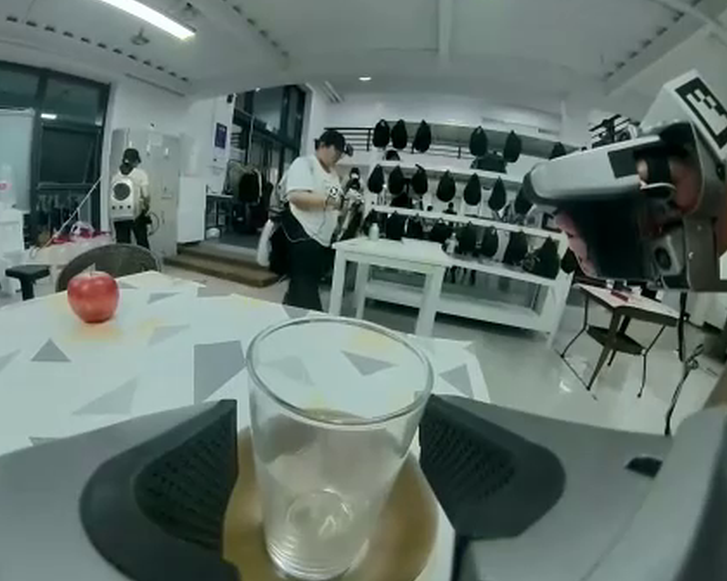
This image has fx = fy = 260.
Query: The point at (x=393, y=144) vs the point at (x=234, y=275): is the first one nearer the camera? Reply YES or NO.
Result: YES
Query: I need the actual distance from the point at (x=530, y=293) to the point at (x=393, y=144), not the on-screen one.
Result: 2.33 meters
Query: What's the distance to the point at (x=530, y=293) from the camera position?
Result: 2.95 meters
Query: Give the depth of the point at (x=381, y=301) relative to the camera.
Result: 2.97 meters
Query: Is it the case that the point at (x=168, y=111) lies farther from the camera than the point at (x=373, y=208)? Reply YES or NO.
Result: YES
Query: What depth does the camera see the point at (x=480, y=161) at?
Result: 2.23 meters
